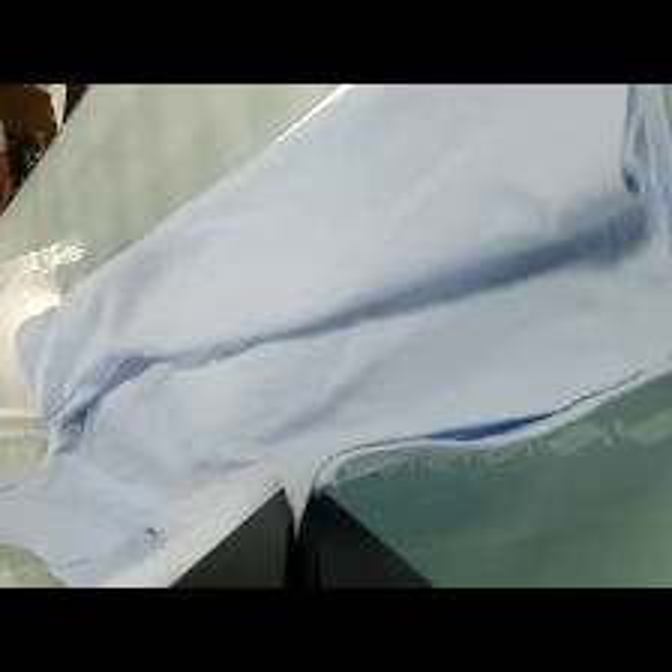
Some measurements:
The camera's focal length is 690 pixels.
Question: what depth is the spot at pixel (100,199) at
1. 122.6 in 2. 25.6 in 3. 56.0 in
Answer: 2

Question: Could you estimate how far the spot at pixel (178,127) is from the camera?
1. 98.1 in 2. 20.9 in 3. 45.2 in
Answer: 2

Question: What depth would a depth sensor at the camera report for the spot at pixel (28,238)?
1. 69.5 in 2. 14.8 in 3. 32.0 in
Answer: 3

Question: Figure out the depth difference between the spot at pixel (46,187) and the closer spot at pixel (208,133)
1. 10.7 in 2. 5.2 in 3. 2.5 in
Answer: 1

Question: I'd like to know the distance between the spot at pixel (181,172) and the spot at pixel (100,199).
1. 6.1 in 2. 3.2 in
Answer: 1

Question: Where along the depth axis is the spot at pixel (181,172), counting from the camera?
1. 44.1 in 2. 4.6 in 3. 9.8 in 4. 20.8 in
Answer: 4

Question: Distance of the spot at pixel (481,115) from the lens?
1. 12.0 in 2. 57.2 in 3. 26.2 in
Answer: 1

